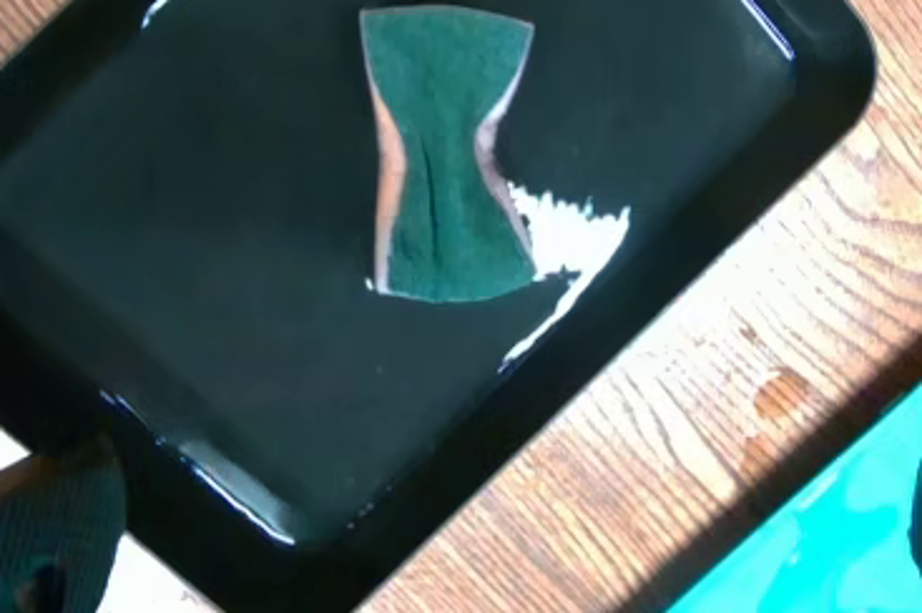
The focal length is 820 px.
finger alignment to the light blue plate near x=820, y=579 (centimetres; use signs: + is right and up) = (+12, -21)
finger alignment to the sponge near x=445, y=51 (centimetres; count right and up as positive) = (-2, +0)
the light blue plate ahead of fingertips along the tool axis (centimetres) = 15
